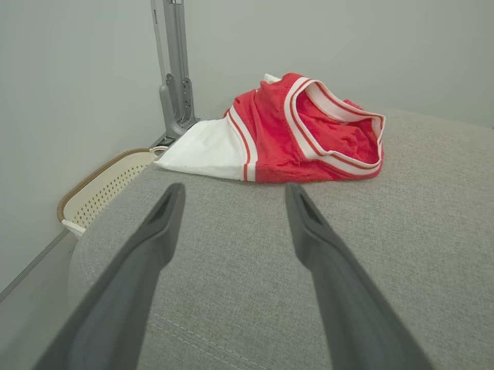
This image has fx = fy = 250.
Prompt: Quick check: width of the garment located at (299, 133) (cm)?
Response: Looks like 25.5 cm.

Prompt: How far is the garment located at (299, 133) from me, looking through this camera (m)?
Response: Roughly 0.276 m.

